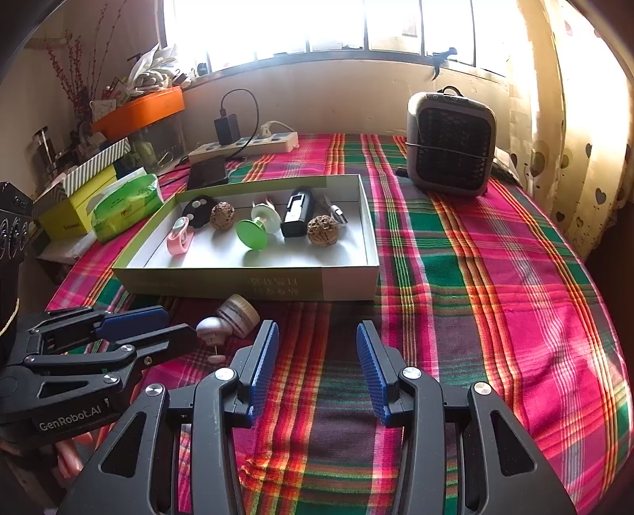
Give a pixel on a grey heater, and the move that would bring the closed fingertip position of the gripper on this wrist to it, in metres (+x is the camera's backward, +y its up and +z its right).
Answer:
[452, 143], offset (-0.105, 0.185, 0.165)

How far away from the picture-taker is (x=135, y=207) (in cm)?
29.4

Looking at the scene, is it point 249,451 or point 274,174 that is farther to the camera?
point 274,174

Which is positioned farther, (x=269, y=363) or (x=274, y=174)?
(x=274, y=174)

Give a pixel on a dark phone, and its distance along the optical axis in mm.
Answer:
(208, 172), 390 mm

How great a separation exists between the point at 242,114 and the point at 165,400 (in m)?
0.676

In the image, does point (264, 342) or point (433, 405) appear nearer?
point (433, 405)

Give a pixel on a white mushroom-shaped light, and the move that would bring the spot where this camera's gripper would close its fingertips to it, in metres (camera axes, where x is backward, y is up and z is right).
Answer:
[211, 329], offset (-0.015, -0.005, -0.068)

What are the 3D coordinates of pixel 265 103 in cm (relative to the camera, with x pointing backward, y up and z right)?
(-52.0, 41.8, -12.9)

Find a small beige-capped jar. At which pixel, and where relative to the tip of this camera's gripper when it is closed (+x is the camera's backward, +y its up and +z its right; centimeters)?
(238, 314), offset (-2.2, 0.5, -5.1)

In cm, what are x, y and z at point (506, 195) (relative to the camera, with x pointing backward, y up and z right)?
(-28.7, 11.2, 30.3)

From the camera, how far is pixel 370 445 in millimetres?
105

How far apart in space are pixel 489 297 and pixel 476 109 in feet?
0.710

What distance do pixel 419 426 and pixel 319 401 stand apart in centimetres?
8.7

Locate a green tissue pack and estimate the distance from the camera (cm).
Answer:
(126, 206), 28.9 cm

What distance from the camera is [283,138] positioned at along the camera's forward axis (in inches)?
17.29

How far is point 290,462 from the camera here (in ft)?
0.331

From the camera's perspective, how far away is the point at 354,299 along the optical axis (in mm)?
174

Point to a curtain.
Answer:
[574,138]

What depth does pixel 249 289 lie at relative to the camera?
6.90 inches

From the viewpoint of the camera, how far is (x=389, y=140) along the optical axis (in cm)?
47.9

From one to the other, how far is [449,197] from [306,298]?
0.236m

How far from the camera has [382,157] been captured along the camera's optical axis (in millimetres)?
393
